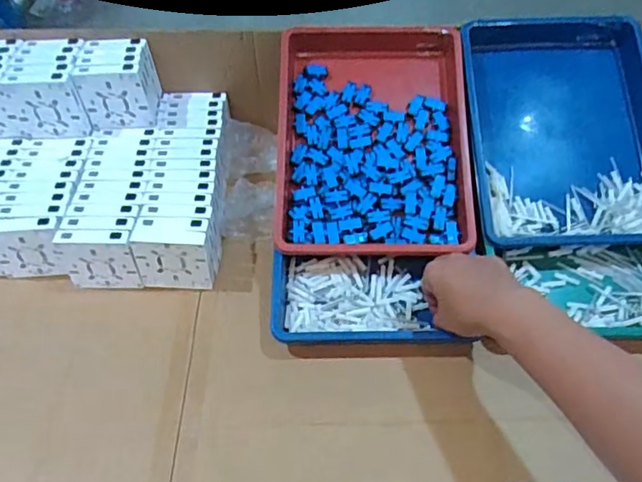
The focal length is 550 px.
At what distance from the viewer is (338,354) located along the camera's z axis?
62.1 centimetres

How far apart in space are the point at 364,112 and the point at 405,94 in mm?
62

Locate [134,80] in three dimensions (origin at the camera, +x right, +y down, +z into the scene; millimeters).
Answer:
(-244, -210, 720)

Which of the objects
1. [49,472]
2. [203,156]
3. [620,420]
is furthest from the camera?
[203,156]

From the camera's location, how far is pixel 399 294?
25.56 inches

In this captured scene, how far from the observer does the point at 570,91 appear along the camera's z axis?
726mm

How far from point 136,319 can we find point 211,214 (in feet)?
0.516

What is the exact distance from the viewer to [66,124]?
0.744 m

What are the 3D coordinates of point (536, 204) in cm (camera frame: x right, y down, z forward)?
(26.7, -4.6, 67.9)

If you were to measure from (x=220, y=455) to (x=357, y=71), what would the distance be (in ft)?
1.663

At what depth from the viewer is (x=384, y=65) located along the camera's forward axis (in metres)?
0.752

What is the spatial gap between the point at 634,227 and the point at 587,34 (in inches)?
10.77

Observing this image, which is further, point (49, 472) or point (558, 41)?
point (558, 41)

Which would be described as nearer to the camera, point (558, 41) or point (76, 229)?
point (76, 229)

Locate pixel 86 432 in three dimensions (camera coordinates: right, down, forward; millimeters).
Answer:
(-244, 199, 572)

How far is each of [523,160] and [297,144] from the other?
0.949 feet

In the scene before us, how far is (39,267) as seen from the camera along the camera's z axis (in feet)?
2.270

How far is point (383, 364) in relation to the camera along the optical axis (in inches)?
23.98

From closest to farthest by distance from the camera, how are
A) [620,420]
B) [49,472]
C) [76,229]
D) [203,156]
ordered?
[620,420] → [49,472] → [76,229] → [203,156]

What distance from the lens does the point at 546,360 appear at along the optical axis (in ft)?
1.397

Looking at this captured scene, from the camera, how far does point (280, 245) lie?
651 millimetres

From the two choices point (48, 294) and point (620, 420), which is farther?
point (48, 294)

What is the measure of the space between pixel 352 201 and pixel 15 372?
1.437ft
